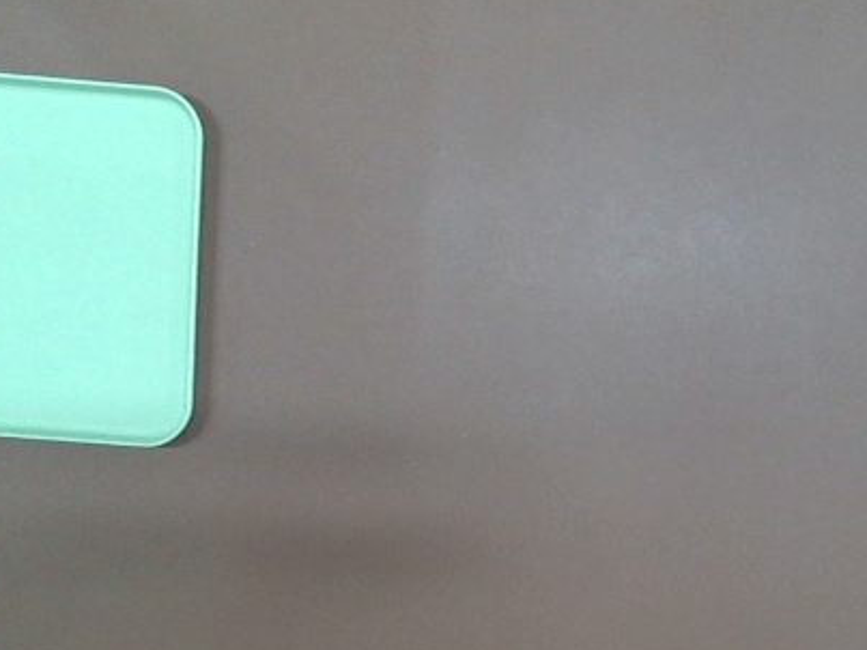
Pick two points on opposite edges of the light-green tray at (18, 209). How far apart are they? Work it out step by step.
Actual span: about 26.5 cm
Edges: (3, 434), (22, 77)
Span in pixels = sqrt((22 - 3)^2 + (434 - 77)^2) = 358 px
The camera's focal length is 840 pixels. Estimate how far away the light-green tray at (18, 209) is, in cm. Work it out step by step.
Depth = focal length * actual span / span in pixels = 840 * 26.5 / 358 = 62.2 cm
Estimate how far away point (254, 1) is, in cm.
60.4
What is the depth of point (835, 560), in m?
0.656
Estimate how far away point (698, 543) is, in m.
0.652
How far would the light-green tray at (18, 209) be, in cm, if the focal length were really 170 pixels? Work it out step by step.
Depth = focal length * actual span / span in pixels = 170 * 26.5 / 358 = 12.6 cm
